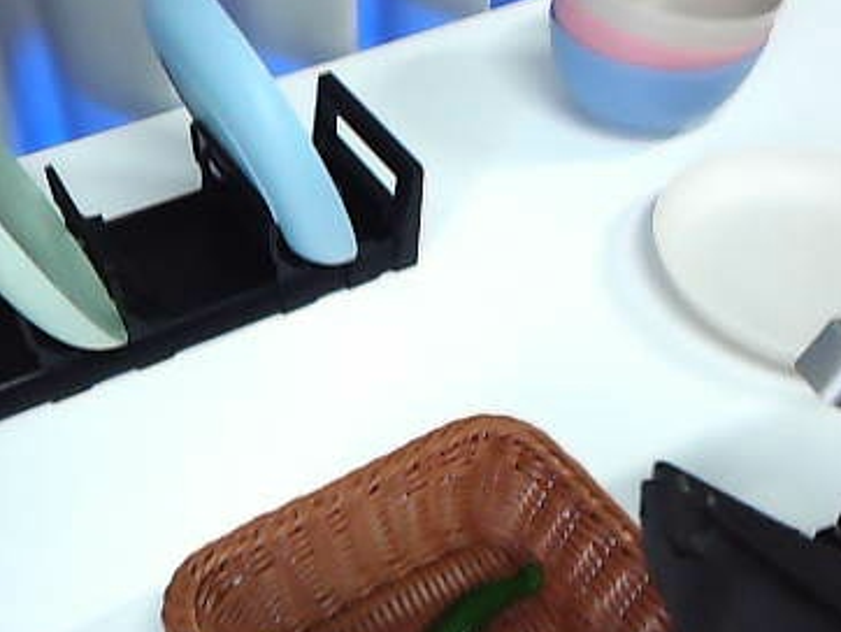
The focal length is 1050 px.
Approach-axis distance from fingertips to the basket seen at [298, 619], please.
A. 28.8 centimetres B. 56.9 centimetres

A. 28.8 centimetres

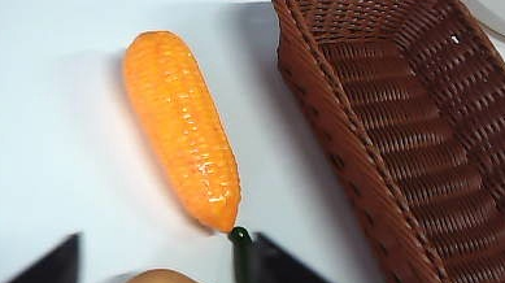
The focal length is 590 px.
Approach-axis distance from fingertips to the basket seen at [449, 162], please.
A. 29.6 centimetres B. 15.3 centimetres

A. 29.6 centimetres

